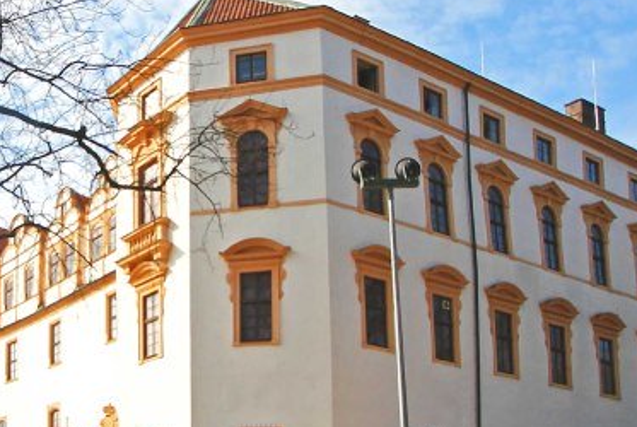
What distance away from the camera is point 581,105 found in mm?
49143

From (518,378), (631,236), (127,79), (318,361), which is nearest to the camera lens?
(127,79)

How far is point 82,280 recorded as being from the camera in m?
43.1

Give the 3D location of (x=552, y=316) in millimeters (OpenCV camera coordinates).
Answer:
(8091, 3578, 40466)

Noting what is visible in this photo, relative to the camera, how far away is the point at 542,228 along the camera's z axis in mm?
41604

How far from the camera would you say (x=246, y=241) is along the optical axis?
33167 mm

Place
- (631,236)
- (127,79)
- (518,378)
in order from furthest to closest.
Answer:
(631,236) → (518,378) → (127,79)

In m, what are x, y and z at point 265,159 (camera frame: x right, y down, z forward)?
(-1.56, -1.58, 34.25)

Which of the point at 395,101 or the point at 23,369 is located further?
the point at 23,369

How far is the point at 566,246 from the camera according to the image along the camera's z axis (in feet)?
139

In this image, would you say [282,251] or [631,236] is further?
[631,236]

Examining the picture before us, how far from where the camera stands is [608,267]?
44.6 metres

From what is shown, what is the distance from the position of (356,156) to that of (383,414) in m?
7.53

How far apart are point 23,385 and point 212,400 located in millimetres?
18126

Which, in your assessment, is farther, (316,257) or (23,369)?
(23,369)

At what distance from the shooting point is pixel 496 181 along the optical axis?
3976 cm

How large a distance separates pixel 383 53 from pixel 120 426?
14.2m

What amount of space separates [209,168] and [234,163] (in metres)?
1.06

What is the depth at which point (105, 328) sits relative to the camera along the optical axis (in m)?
39.4

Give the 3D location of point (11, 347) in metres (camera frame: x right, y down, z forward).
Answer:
(-13.38, 5.84, 50.26)

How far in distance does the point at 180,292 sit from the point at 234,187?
348 centimetres

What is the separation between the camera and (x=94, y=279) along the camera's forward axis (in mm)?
41267

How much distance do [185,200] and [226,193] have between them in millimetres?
1260
